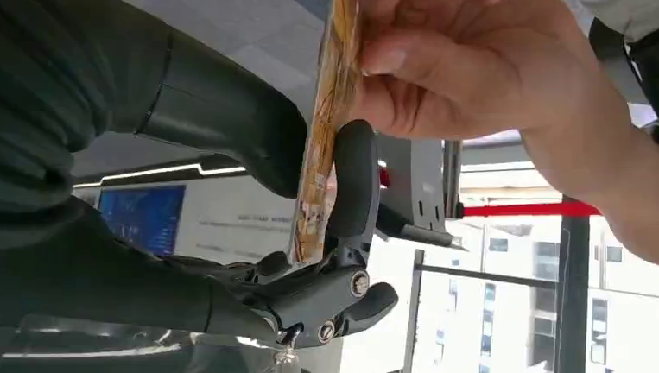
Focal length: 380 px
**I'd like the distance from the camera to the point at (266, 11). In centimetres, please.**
The point at (266, 11) sits 183.1 cm from the camera.

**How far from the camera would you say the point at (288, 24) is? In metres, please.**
From the viewpoint of this photo, the point at (288, 24) is 1.909 m away.

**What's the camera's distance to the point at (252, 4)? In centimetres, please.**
The range from the camera to the point at (252, 4) is 178.7 cm.

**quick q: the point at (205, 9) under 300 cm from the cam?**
Yes

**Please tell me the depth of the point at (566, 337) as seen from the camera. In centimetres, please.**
Looking through the camera, the point at (566, 337) is about 258.1 cm away.

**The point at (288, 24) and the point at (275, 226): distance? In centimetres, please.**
A straight line from the point at (288, 24) to the point at (275, 226) would be 227.7 cm long.

